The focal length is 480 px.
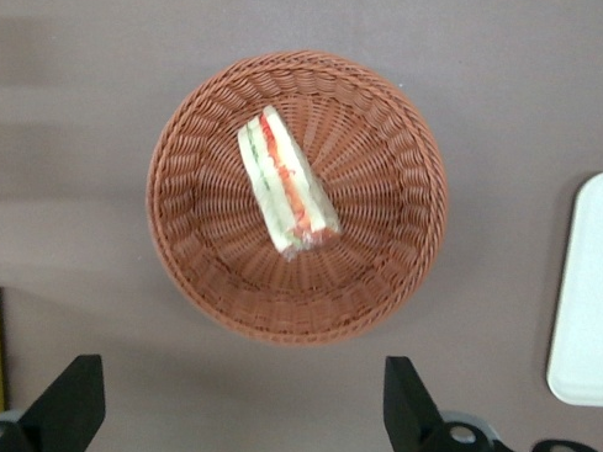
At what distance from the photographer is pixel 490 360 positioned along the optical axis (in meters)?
0.558

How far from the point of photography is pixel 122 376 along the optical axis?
22.93 inches

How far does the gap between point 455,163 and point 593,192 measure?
14.5cm

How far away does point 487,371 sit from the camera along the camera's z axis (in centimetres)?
56.2

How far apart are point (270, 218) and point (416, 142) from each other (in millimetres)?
154

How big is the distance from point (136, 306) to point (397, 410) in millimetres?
483

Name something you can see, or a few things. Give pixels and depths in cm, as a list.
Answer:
- sandwich (286, 182): 41.7 cm

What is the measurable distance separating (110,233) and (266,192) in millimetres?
225

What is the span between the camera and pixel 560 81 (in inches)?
18.93

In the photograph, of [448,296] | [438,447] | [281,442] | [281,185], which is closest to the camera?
[438,447]

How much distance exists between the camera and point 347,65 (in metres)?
0.429

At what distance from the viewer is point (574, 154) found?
49.8 centimetres

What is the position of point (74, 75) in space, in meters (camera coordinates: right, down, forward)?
(-0.243, -0.161, 0.496)

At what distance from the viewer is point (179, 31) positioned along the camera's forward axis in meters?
0.481

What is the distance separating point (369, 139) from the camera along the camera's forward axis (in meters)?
0.488

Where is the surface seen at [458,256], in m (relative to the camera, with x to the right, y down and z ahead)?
(0.170, 0.033, 0.529)

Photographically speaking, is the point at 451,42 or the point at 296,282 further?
the point at 296,282

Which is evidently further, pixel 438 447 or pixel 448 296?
pixel 448 296
